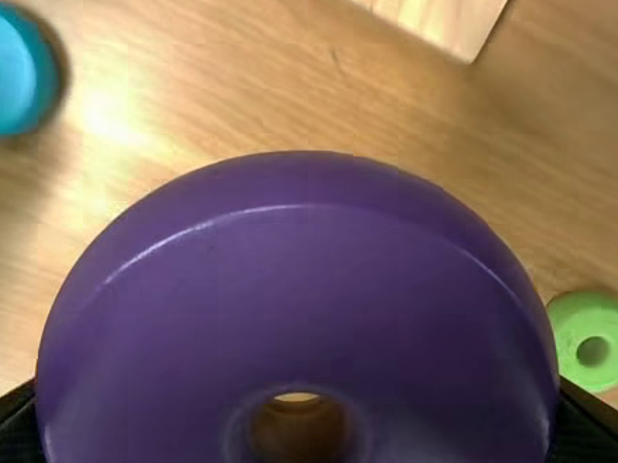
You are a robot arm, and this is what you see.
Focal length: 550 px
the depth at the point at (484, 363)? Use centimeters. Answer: 7.6 centimeters
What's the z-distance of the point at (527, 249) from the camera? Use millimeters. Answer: 284 millimeters
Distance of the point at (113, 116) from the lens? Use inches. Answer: 10.3 inches
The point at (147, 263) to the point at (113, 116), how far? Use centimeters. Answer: 21.6 centimeters
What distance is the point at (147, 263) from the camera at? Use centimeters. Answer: 6.7 centimeters
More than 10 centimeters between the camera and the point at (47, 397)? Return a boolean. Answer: false
